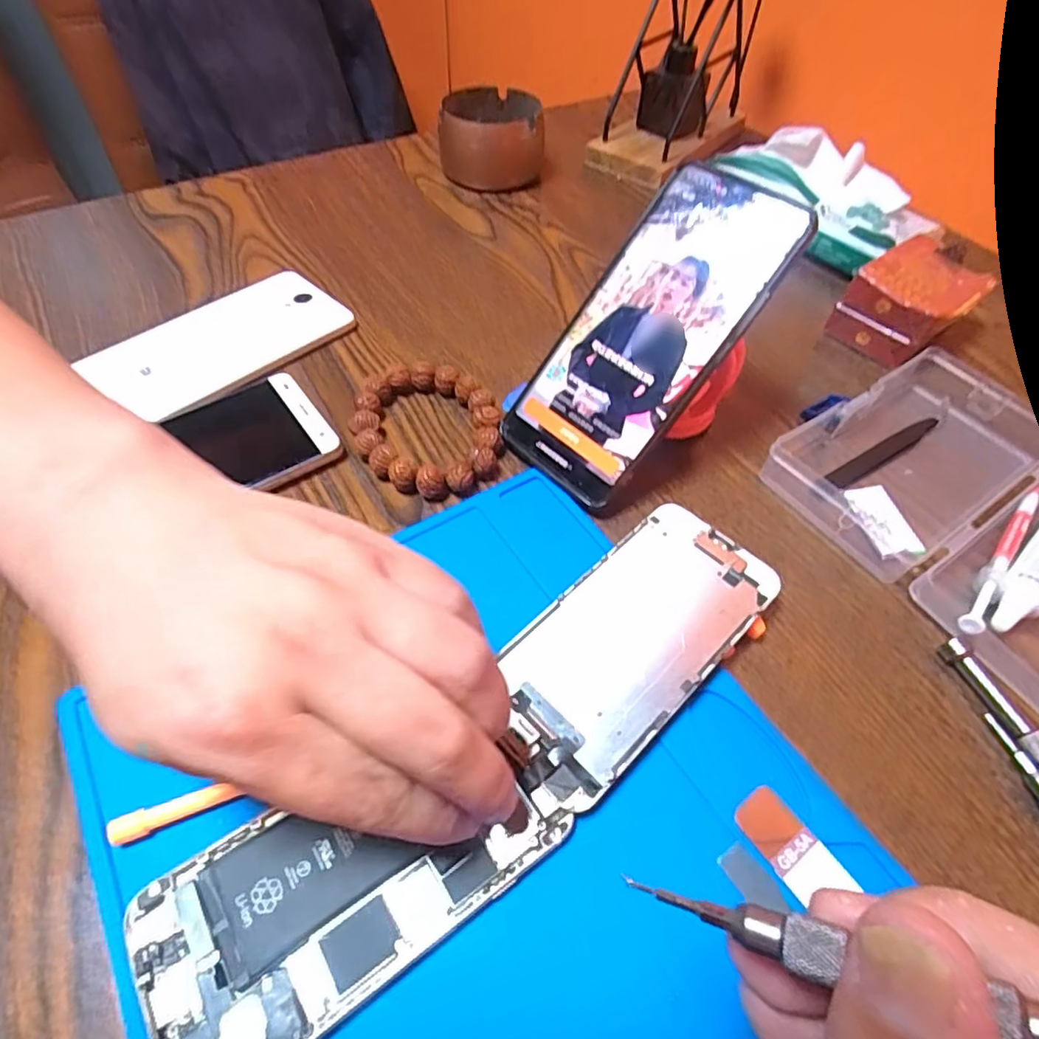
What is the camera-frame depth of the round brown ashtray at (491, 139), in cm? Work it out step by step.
Edges: (438, 139), (545, 139)
True size across the view ≈ 9.0 cm
Apparent size = 545 − 438 = 107 px
Focal length ≈ 590 px
Depth = focal length × true size / apparent size = 590 × 9.0 / 107 = 49.6 cm
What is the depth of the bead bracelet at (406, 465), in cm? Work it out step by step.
Edges: (350, 433), (501, 433)
True size across the view ≈ 8.1 cm
Apparent size = 501 − 350 = 151 px
Depth = focal length × true size / apparent size = 590 × 8.1 / 151 = 31.6 cm
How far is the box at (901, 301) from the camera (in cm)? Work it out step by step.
Edges: (826, 330), (996, 278)
True size across the view ≈ 11.4 cm
Apparent size = √((996 − 826)² + (330 − 278)²) = 178 px
Depth = focal length × true size / apparent size = 590 × 11.4 / 178 = 37.8 cm
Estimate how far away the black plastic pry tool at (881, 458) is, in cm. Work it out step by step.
Edges: (831, 484), (938, 419)
True size across the view ≈ 6.8 cm
Apparent size = √((938 − 831)² + (484 − 419)²) = 125 px
Depth = focal length × true size / apparent size = 590 × 6.8 / 125 = 32.1 cm
